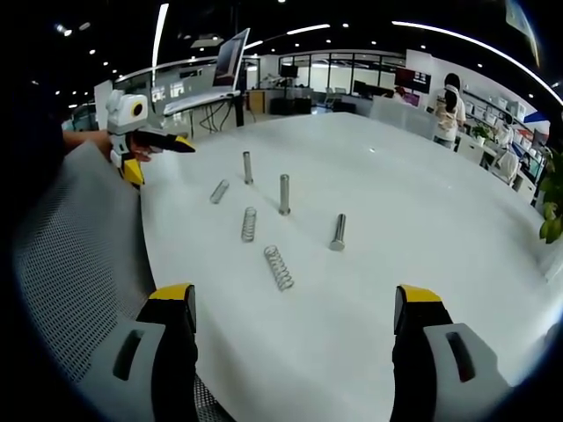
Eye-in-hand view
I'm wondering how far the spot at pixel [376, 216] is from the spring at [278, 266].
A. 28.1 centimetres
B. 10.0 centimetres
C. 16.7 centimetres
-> C
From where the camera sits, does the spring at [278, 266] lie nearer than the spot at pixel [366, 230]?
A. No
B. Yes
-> B
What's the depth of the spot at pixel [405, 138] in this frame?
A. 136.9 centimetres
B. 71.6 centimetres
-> B
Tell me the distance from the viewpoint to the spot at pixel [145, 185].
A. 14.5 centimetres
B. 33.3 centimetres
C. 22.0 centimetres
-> B
